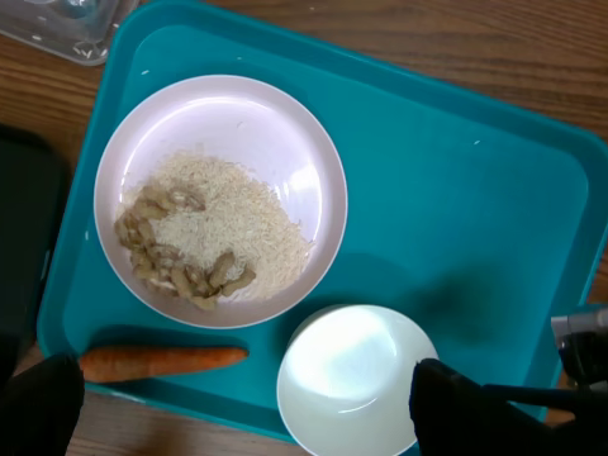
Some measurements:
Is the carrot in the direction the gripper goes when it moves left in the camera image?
Yes.
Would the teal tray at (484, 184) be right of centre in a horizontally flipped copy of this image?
No.
